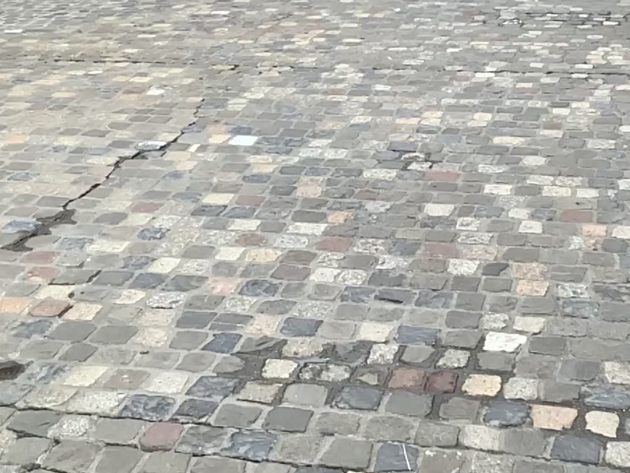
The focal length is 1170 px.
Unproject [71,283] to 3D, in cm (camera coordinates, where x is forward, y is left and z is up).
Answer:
(319, 64, -12)

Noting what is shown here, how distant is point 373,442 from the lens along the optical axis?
94.1 inches

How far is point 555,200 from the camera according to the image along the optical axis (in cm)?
358

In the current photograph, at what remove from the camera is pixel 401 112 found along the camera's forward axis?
14.9ft

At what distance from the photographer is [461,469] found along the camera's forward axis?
2.29 meters

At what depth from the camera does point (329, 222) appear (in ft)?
11.5

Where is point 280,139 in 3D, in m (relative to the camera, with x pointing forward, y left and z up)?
(4.30, 0.13, 0.35)

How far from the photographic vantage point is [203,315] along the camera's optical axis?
2964 millimetres

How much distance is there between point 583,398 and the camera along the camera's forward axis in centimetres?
249

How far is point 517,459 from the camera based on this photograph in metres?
2.31

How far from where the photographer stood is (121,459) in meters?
2.39
